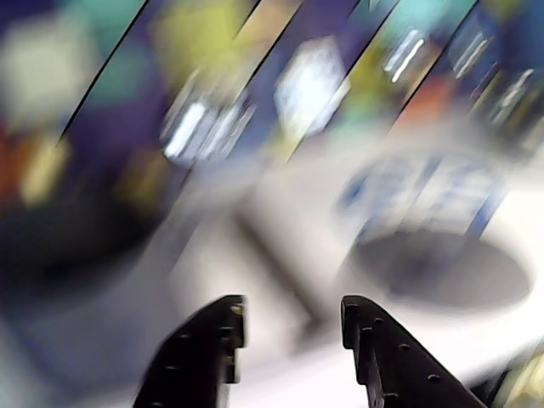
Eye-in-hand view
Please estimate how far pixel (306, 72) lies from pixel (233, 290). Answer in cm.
19 centimeters

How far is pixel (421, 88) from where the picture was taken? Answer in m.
0.44 meters

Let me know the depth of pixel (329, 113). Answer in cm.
42 centimeters

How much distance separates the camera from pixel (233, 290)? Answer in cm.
28 centimeters

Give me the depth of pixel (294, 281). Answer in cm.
28 centimeters

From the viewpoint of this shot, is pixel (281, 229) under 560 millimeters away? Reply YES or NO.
YES

